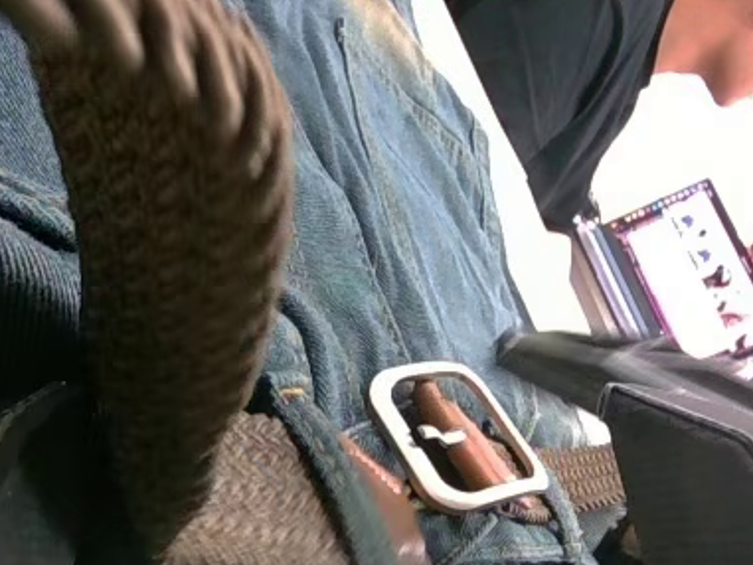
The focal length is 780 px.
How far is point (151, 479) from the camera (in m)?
0.092
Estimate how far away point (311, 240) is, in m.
0.196
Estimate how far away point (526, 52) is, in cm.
84.1
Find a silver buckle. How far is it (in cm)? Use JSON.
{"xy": [431, 488], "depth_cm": 17.1}
